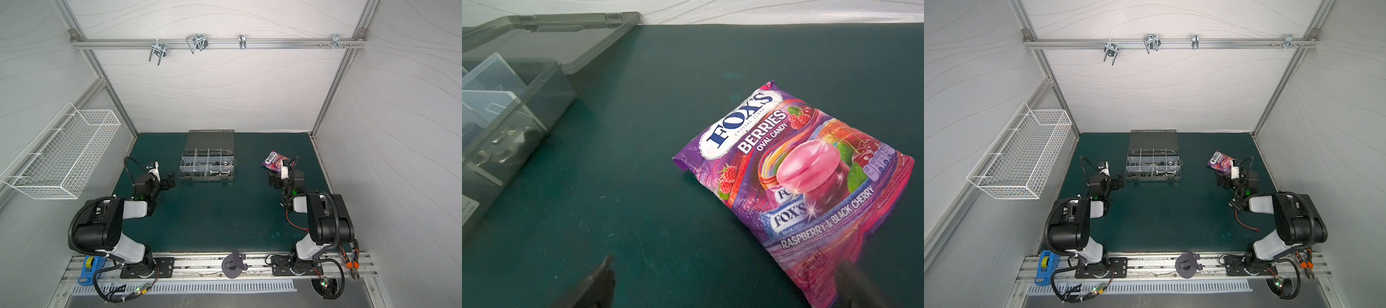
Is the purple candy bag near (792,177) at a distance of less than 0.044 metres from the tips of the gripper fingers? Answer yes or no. no
